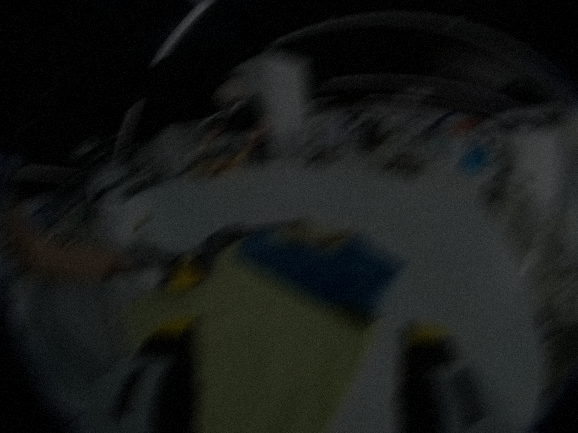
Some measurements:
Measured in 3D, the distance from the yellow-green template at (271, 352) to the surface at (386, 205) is 20 inches.
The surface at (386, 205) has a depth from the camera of 21 inches.
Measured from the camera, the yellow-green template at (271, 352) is 8 inches away.
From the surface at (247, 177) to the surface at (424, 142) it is 218 inches.
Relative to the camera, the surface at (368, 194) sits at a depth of 25 inches.
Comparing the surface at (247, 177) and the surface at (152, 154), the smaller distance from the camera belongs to the surface at (247, 177).
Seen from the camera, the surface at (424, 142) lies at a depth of 163 inches.
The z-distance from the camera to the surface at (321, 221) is 19 inches.
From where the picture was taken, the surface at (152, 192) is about 47 inches away.
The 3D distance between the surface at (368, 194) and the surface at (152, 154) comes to 253 inches.
